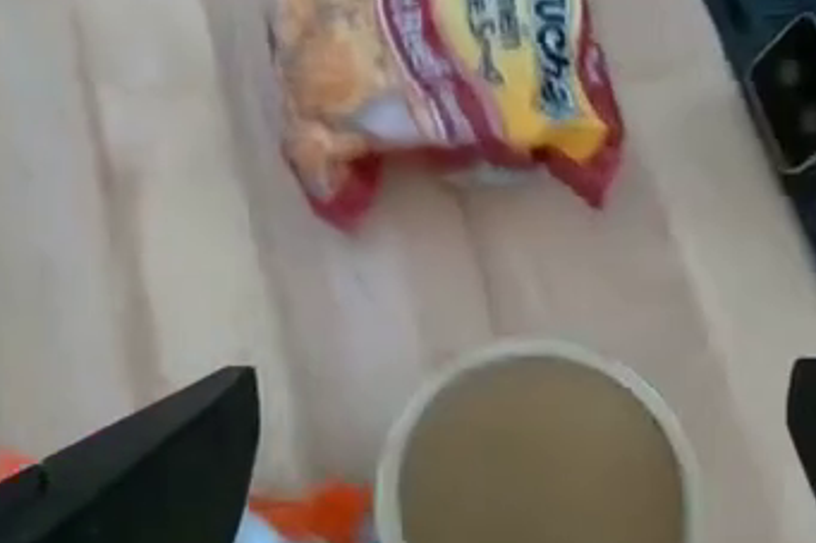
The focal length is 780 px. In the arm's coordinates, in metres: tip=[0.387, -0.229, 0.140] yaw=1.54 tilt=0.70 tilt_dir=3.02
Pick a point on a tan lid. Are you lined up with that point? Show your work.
Tan lid: at (539, 496)
Going straight down, the gripper lands at: (495, 413)
Offset right in the image ≈ 0.007 m
Offset up in the image ≈ -0.013 m
Image right, in the arm's axes = (cos(yaw), sin(yaw)) = (cos(1.54), sin(1.54)) = (0.031, 1.000)
Image up, in the arm's axes = (-sin(yaw), cos(yaw)) = (-1.000, 0.031)
Move = offset right × image right + offset up × image up = 0.007 × (0.031, 1.000) + (-0.013) × (-1.000, 0.031) = (0.013, 0.007) m
Target = tip + move = (0.387, -0.229) + (0.013, 0.007) = (0.400, -0.222) m
Length of the move = √(0.013² + 0.007²) = 0.015 m
Lined up (within 0.02 m)? 0.015 < 0.02, so yes
